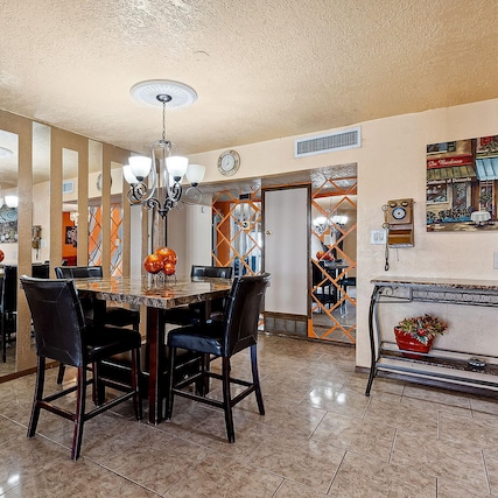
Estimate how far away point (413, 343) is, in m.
2.674
